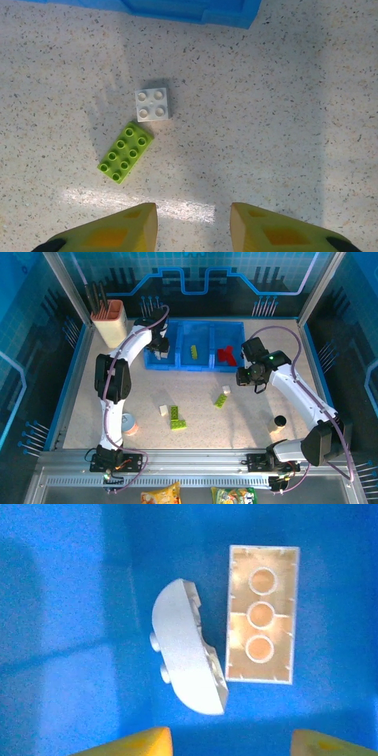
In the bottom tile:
**Question:** what's the in-plane offset to the curved white lego at pixel (185, 649) from the tool tip's line
Roughly is fine.
**Answer:** left by 2 centimeters / up by 0 centimeters

**Question:** I need the distance between the fingertips and the upturned white lego at pixel (262, 613). Roughly is fine.
**Answer:** 7 centimeters

**Question:** The curved white lego at pixel (185, 649) — depth? Roughly is fine.
**Answer:** 14 centimeters

